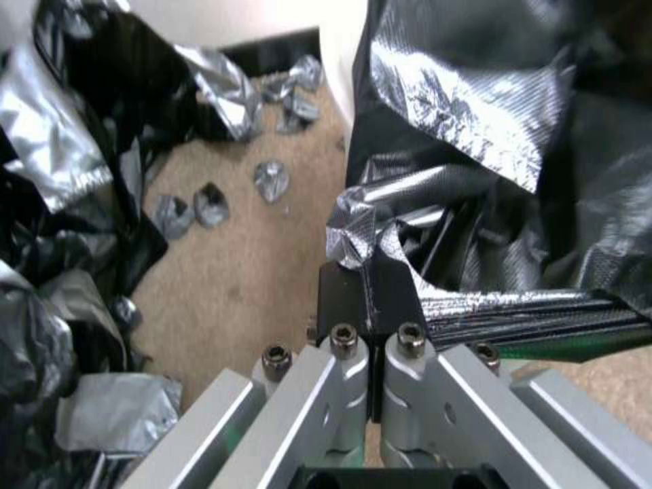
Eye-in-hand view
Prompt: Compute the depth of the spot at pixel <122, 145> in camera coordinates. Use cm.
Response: Looks like 45.5 cm.

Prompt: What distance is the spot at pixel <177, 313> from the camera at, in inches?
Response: It's roughly 16.3 in from the lens.

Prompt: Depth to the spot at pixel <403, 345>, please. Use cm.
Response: Roughly 9.9 cm.

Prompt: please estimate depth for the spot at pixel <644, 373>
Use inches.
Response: Approximately 13.3 in.

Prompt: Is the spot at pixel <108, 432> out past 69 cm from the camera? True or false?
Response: False.

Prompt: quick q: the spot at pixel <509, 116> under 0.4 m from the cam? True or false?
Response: True.

